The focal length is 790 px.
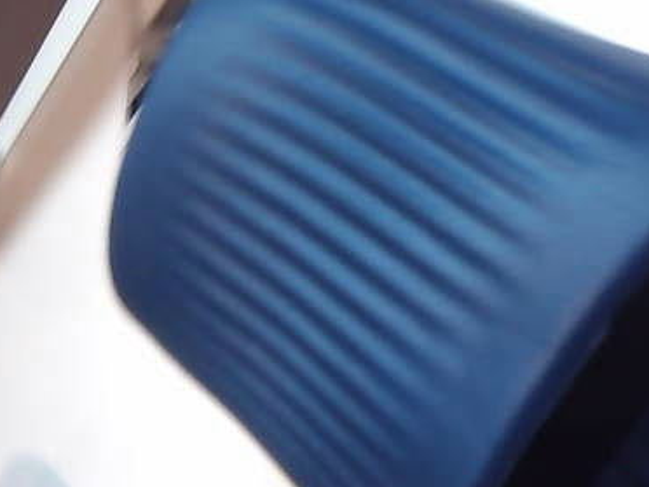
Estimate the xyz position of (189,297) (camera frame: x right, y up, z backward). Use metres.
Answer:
(-0.025, -0.010, -0.150)

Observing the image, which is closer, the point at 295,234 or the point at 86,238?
the point at 295,234

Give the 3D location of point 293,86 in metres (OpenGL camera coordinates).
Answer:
(-0.005, 0.025, -0.132)

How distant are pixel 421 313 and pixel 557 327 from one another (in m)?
0.022

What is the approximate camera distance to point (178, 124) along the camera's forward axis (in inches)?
5.67

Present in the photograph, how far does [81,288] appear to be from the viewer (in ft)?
1.547

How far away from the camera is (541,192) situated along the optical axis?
10.5 centimetres

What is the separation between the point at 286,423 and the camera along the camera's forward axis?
0.138 m

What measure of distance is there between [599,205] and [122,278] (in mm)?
100

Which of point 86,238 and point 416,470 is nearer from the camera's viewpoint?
point 416,470

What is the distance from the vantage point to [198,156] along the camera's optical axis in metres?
0.141

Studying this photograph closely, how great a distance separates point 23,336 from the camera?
1.818ft

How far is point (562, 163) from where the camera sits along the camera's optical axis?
4.10 inches

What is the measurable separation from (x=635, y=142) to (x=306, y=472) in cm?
7.8

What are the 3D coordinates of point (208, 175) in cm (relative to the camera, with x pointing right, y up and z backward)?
(-2.0, 1.2, -14.0)

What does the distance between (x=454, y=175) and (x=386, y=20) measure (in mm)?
30

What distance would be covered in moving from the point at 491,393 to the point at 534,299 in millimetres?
14

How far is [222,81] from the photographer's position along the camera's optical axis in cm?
13.9

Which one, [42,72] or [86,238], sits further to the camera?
[42,72]

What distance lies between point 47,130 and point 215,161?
0.533 metres

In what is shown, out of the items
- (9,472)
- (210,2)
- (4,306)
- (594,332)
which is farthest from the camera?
(4,306)

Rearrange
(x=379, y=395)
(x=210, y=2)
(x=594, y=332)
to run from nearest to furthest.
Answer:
(x=594, y=332), (x=379, y=395), (x=210, y=2)

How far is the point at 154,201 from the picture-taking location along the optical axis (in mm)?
150
